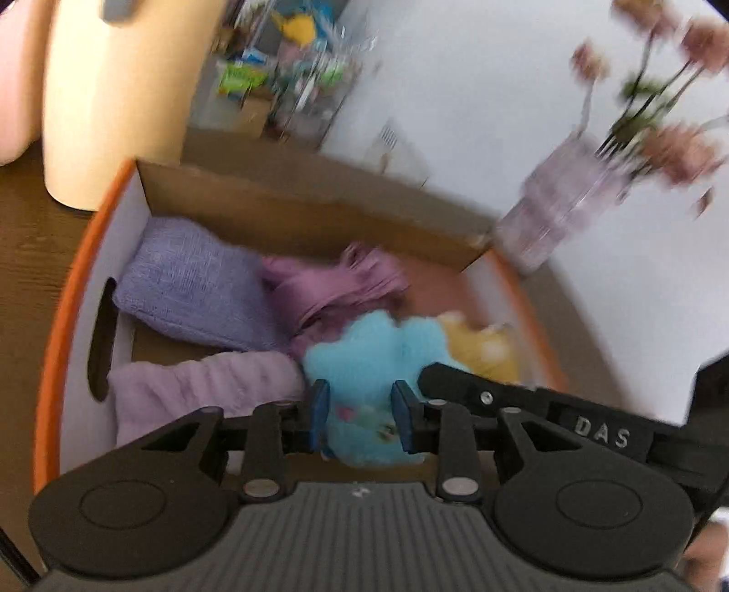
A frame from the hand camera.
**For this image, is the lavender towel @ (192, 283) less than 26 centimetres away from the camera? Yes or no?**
yes

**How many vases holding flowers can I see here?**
Just one

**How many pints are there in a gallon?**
Eight pints

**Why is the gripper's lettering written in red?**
The lettering on the gripper is actually white, not red.

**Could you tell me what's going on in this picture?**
A black gripper is reaching into an open box of soft, bundled items in several colours, around a soft light blue one, with other household things in the background.

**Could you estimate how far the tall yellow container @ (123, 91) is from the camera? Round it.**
15 centimetres

